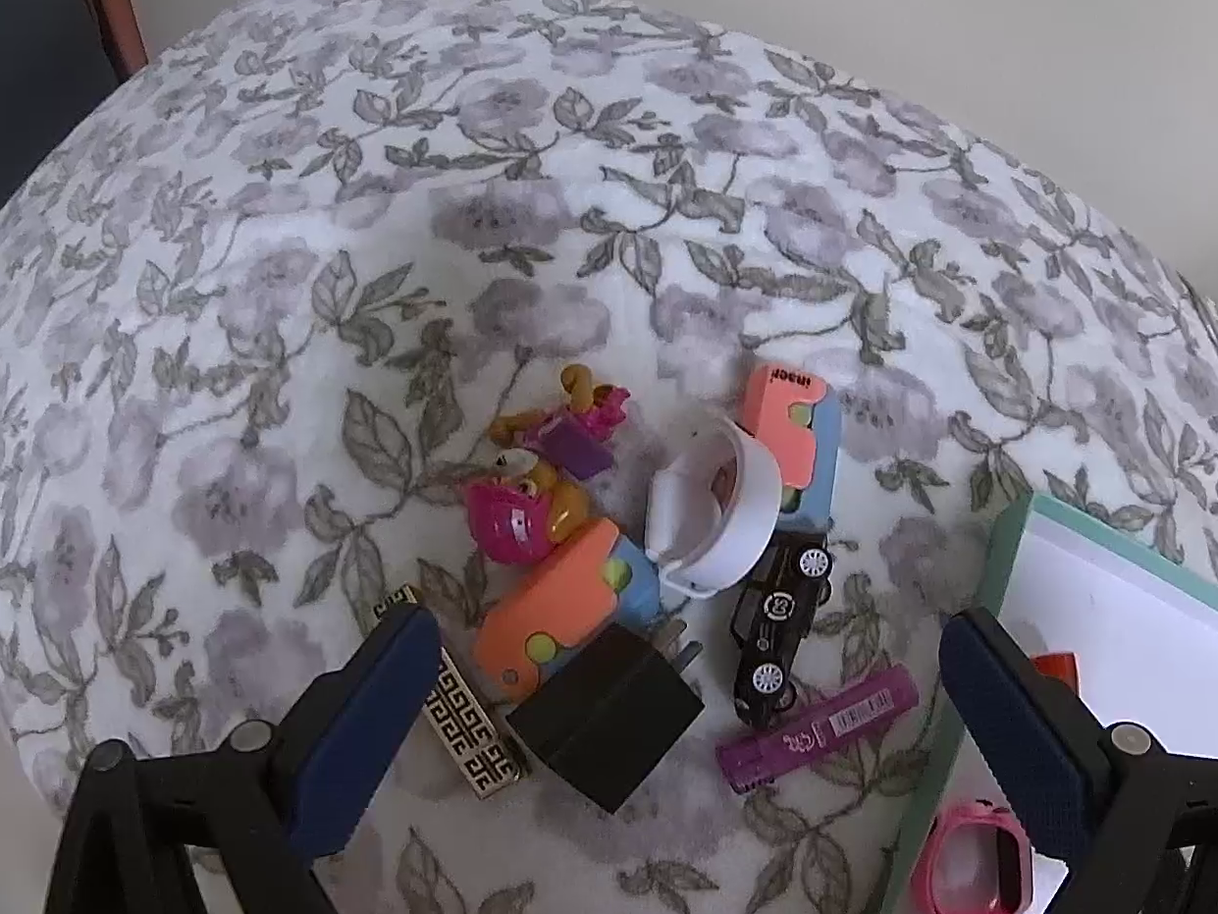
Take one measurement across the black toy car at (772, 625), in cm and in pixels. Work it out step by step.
True size ≈ 2.5 cm
Opposite edges: (734, 613), (804, 636)
Size in the image = sqrt((804 - 734)^2 + (636 - 613)^2) = 74 px
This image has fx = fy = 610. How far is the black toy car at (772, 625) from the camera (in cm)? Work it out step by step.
Depth = focal length * true size / size in the image = 610 * 2.5 / 74 = 20.6 cm
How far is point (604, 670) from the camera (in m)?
0.174
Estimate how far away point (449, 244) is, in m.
0.279
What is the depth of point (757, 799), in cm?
19.1
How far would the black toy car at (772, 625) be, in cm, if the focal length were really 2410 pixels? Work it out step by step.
Depth = focal length * true size / size in the image = 2410 * 2.5 / 74 = 81.4 cm
